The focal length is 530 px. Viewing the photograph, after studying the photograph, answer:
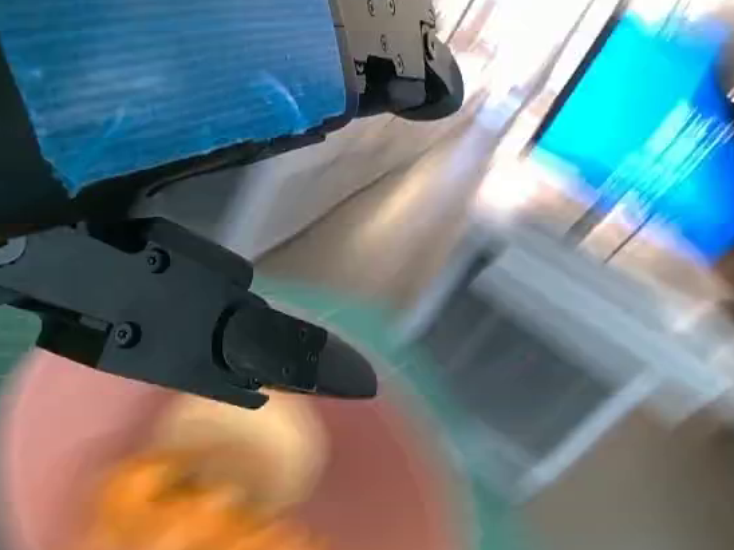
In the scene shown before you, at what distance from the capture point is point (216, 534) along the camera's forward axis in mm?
207

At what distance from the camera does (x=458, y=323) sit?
3.843ft

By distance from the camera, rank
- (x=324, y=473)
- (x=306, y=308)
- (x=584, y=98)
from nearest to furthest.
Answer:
(x=324, y=473) < (x=306, y=308) < (x=584, y=98)

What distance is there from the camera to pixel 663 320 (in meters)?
1.029

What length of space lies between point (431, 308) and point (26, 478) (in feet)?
3.389

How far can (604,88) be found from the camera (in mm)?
954

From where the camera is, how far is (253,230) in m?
1.462

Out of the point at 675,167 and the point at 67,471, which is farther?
the point at 675,167

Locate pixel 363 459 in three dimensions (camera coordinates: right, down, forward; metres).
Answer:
(-0.002, 0.096, 0.273)

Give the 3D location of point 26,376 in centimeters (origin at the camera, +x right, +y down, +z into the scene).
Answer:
(-12.0, 3.6, 18.1)

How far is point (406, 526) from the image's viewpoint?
0.242 meters

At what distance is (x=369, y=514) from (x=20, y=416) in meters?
0.160

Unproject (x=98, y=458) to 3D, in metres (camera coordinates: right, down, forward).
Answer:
(-0.112, 0.077, 0.217)

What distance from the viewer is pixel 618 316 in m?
1.051

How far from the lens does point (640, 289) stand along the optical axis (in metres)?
1.020

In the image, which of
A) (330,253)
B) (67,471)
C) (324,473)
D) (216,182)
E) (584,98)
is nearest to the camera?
(67,471)

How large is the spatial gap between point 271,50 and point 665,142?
3.632 ft

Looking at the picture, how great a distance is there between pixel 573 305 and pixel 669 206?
273mm

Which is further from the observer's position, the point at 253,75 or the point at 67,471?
the point at 67,471

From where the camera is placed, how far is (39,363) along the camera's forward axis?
18.9 cm

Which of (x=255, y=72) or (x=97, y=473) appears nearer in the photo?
(x=255, y=72)

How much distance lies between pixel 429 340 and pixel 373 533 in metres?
0.974

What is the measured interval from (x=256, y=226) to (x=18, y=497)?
4.391 ft
